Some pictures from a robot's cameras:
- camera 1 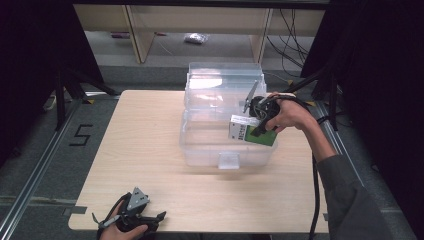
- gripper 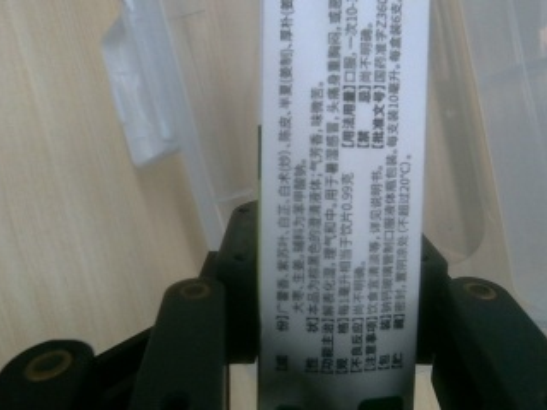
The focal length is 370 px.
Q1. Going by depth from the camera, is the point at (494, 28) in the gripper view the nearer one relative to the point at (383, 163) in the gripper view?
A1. No.

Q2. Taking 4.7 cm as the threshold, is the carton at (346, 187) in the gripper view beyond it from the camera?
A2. Yes.

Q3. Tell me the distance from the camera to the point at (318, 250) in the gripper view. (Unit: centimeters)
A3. 6.7

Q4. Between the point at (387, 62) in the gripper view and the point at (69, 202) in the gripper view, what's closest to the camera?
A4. point at (387, 62) in the gripper view

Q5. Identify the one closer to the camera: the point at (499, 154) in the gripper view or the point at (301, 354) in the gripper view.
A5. point at (301, 354) in the gripper view

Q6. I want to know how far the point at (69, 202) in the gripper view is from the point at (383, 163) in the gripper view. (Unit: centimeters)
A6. 24.7

